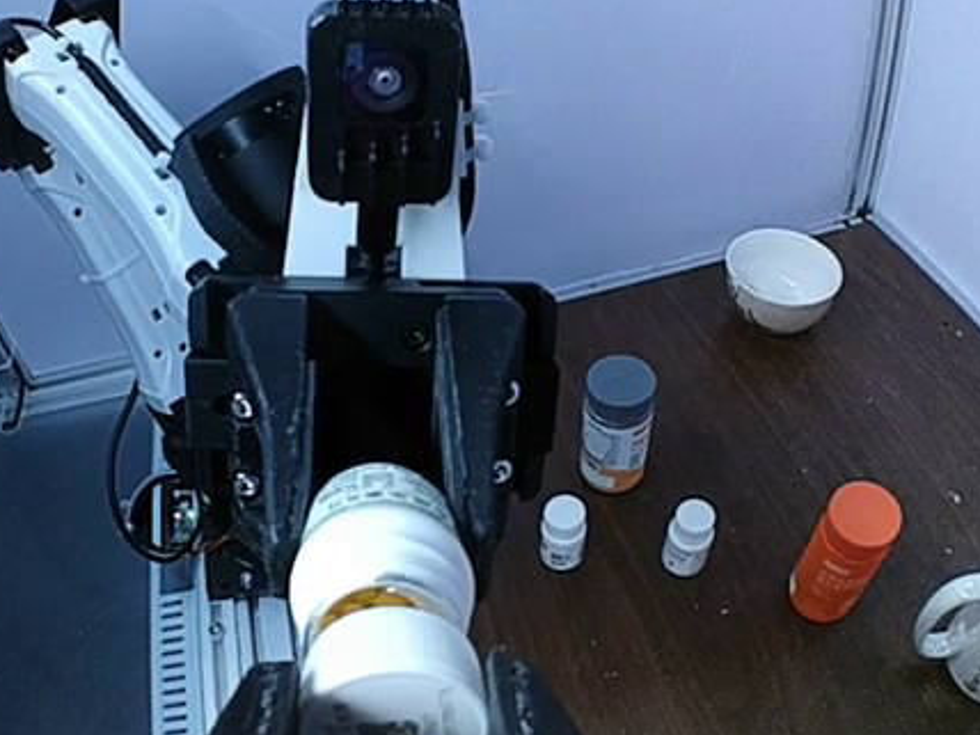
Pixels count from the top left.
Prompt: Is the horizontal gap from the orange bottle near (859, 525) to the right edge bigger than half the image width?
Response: No

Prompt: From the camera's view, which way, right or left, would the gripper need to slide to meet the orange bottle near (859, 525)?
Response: Right

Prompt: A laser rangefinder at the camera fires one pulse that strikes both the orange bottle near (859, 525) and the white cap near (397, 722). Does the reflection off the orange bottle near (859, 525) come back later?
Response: Yes

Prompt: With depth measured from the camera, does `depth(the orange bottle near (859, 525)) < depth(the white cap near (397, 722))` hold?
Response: No

